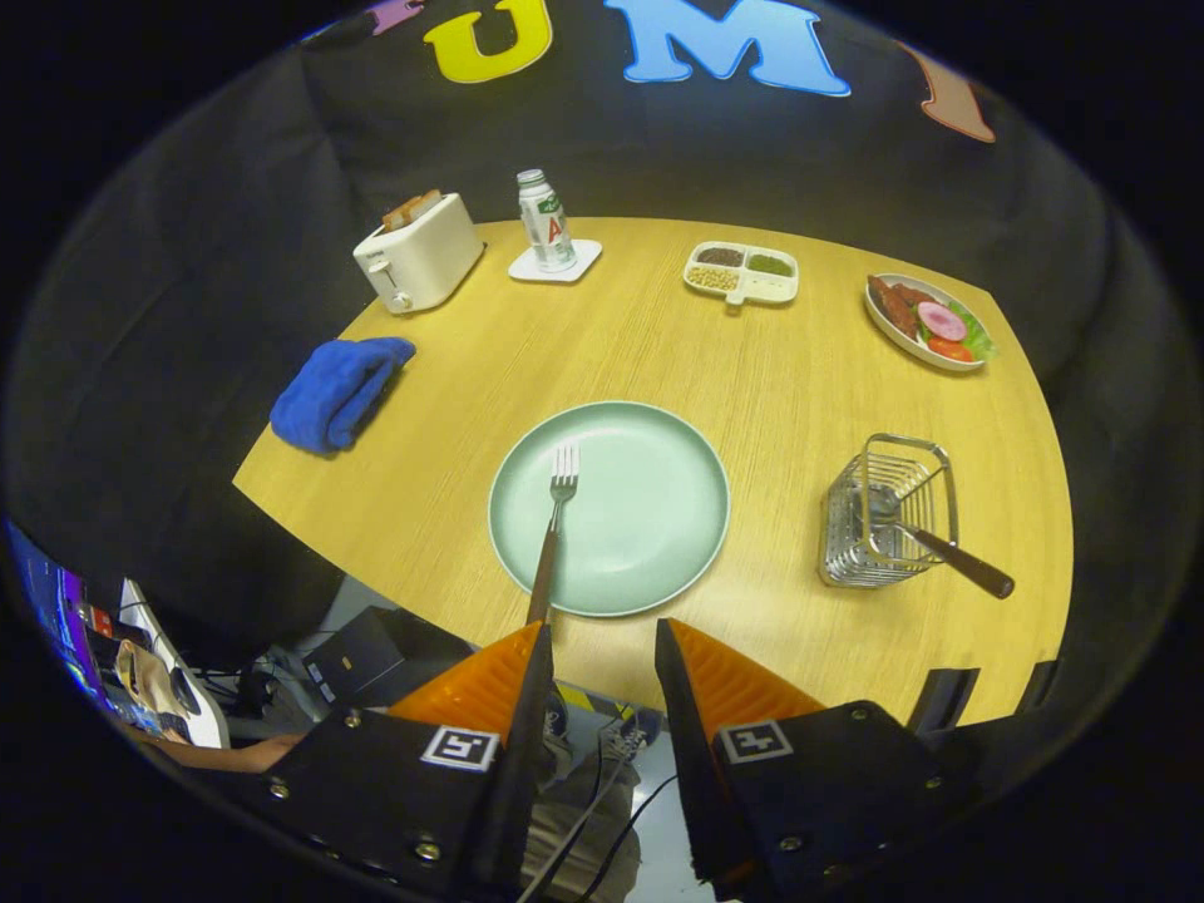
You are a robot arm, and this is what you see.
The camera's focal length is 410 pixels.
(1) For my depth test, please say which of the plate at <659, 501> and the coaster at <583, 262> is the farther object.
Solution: the coaster
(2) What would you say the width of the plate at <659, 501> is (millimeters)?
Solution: My estimate is 204 millimeters.
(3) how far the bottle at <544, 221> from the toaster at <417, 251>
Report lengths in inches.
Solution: About 7.6 inches.
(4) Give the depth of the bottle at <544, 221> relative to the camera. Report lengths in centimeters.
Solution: Estimated at 48.5 centimeters.
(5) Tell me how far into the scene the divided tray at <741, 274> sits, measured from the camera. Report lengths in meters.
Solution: It's roughly 0.489 meters from the lens.
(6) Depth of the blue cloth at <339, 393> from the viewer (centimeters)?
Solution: I'd estimate 41.9 centimeters.
